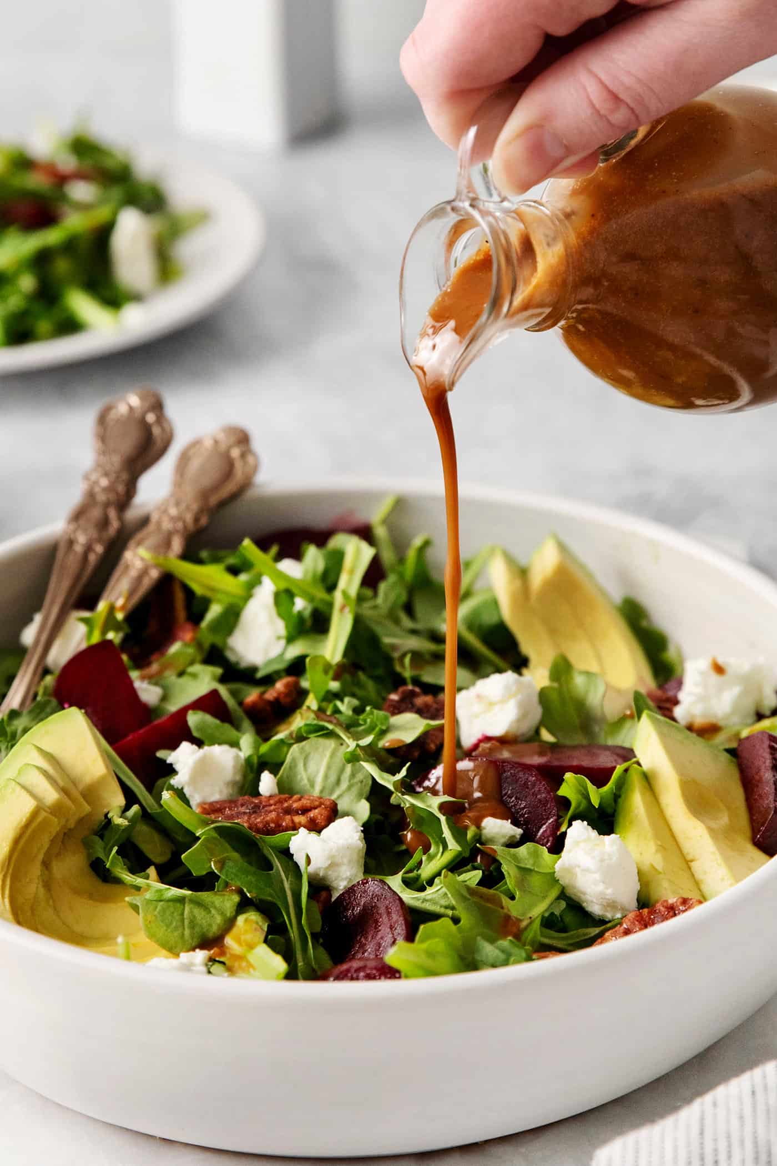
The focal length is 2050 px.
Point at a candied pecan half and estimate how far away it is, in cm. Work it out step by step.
Position in the image: (274, 812)
Edge pixels: (197, 810), (336, 813)
Size in the image = √((336 - 197)² + (813 - 810)²) = 139 px
Physical size ≈ 3.7 cm
Depth = focal length × physical size / size in the image = 2050 × 3.7 / 139 = 54.6 cm
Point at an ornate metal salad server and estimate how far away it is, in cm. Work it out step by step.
Position in the image: (184, 509)
Edge pixels: (112, 601), (245, 430)
Size in the image = √((245 - 112)² + (601 - 430)²) = 217 px
Physical size ≈ 7.1 cm
Depth = focal length × physical size / size in the image = 2050 × 7.1 / 217 = 67.1 cm
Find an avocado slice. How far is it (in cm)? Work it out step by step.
Position in the image: (699, 801)
Edge pixels: (652, 713), (738, 880)
Size in the image = √((738 - 652)² + (880 - 713)²) = 188 px
Physical size ≈ 4.9 cm
Depth = focal length × physical size / size in the image = 2050 × 4.9 / 188 = 53.4 cm
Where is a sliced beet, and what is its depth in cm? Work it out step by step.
Position in the image: (560, 758)
Edge pixels: (475, 751), (629, 760)
Size in the image = √((629 - 475)² + (760 - 751)²) = 154 px
Physical size ≈ 4.2 cm
Depth = focal length × physical size / size in the image = 2050 × 4.2 / 154 = 55.9 cm
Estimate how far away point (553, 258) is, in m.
0.52
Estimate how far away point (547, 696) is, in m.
0.60
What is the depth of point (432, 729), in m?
0.58
